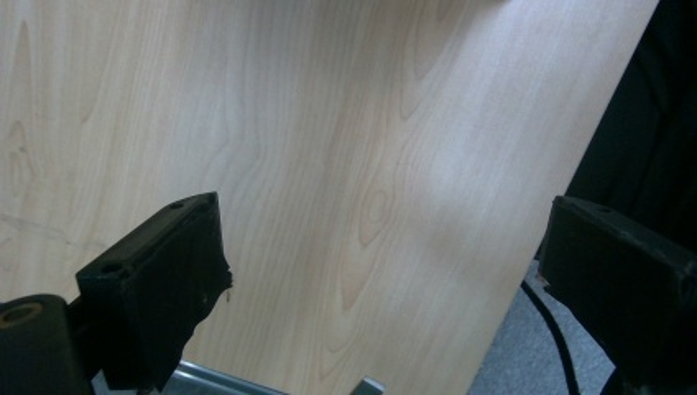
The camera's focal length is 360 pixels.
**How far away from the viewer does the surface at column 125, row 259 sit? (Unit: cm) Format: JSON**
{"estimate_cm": 6.3}

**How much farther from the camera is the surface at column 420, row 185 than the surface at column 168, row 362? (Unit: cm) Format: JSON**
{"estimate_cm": 18.9}

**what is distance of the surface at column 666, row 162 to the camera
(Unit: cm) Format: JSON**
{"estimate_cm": 27.3}

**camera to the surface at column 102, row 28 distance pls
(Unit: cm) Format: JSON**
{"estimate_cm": 25.1}

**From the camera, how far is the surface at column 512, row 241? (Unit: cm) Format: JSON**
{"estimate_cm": 26.5}

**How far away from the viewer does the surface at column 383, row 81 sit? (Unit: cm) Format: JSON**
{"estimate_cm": 24.5}

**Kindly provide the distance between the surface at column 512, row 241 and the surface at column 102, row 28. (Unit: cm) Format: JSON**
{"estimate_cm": 33.3}

